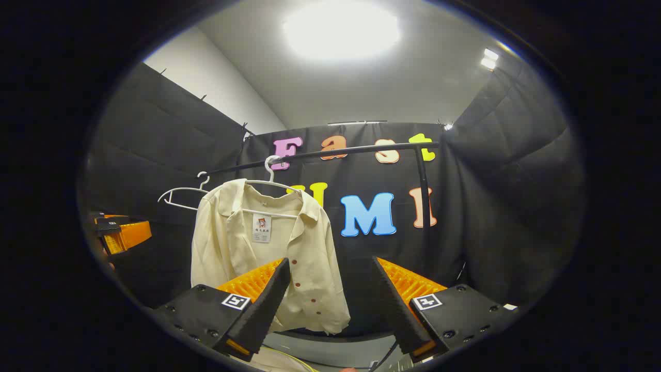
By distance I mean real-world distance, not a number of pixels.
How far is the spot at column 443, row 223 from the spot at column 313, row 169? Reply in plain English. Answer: Roughly 0.99 meters in a straight line.
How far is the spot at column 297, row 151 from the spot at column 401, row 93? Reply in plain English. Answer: Roughly 2.20 meters in a straight line.
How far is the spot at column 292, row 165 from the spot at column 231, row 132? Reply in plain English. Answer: Roughly 0.72 meters in a straight line.
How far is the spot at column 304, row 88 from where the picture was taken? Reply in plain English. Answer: It's about 2.22 meters away.
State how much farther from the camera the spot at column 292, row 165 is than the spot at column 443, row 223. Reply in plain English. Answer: It's 0.38 meters farther away.
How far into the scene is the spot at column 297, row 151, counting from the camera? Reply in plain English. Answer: Around 1.27 meters.
